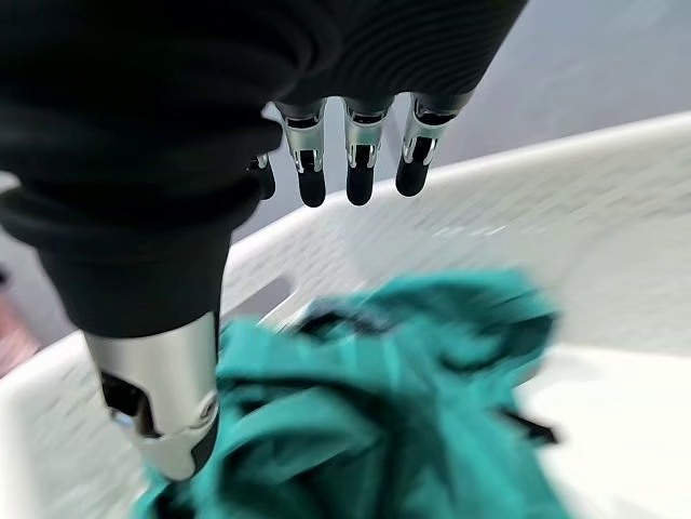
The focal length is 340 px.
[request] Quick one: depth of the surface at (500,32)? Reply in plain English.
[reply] Roughly 7.2 cm.
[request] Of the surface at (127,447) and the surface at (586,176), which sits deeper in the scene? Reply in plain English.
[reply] The surface at (586,176) is the more distant one.
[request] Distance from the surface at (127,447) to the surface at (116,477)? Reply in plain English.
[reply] Roughly 1.4 cm.
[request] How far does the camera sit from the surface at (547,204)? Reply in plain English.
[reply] Roughly 23.2 cm from the viewpoint.
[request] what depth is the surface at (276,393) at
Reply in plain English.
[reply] Roughly 13.7 cm.
